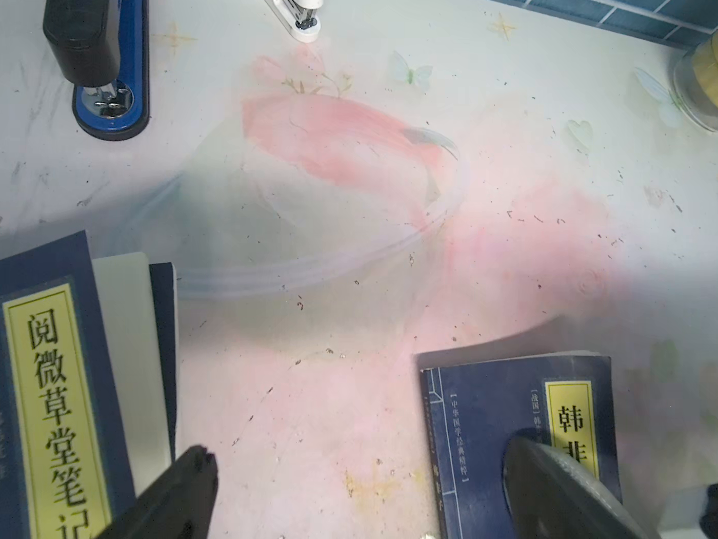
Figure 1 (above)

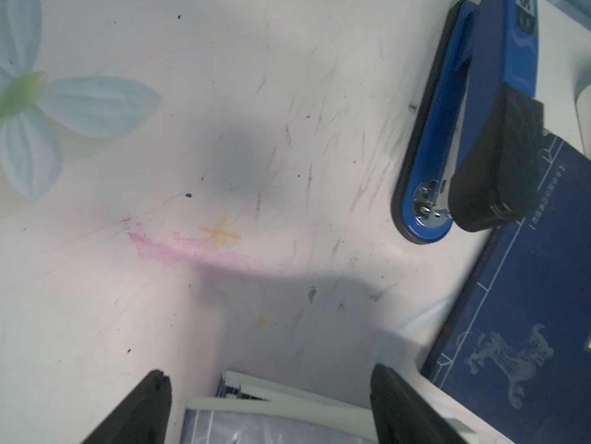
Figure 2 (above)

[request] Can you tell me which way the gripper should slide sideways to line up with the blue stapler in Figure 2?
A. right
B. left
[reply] A
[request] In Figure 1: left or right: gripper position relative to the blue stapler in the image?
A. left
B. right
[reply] B
